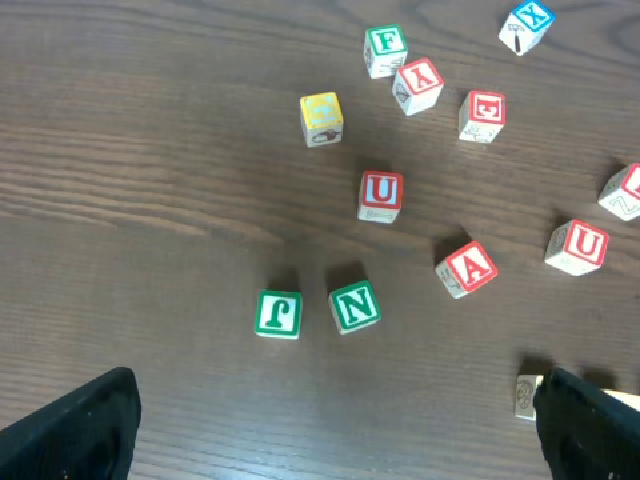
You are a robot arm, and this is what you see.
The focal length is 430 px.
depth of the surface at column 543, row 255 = 0.348m
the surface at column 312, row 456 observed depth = 0.303m
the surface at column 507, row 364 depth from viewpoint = 0.323m
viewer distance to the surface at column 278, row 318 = 0.301m
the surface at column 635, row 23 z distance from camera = 0.421m
